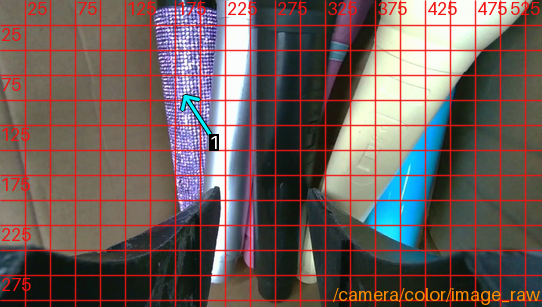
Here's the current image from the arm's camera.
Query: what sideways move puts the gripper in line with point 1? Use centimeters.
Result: Left 5.0 cm
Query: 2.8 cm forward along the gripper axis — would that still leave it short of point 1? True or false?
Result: True
